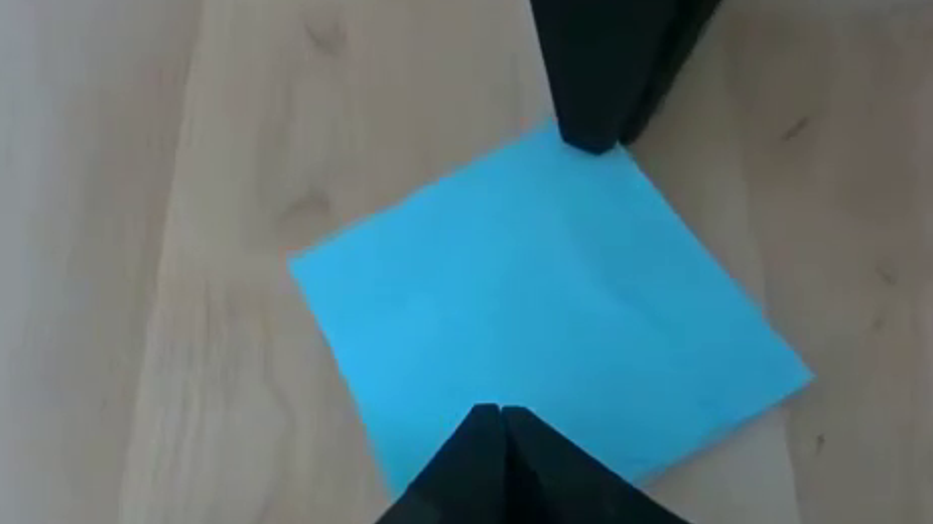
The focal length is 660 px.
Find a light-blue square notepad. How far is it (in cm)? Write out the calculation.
Position in the image: (526, 291)
Edges: (365, 423), (699, 245)
Apparent size = √((699 - 365)² + (423 - 245)²) = 378 px
True size ≈ 7.5 cm
Distance = focal length × true size / apparent size = 660 × 7.5 / 378 = 13.1 cm
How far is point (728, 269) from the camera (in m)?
0.127
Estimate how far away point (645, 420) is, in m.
0.120
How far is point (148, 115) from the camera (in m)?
0.181
